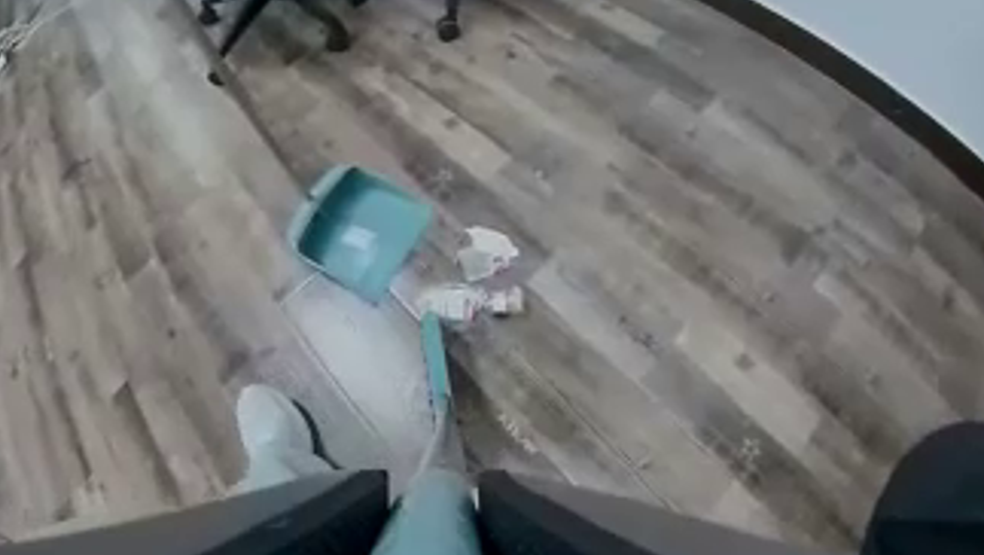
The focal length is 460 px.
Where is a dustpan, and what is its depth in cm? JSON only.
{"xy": [361, 233], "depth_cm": 98.6}
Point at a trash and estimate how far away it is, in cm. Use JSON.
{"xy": [492, 254], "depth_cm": 92.3}
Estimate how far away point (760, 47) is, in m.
1.051
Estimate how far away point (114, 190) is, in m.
1.208
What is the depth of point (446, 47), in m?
1.209
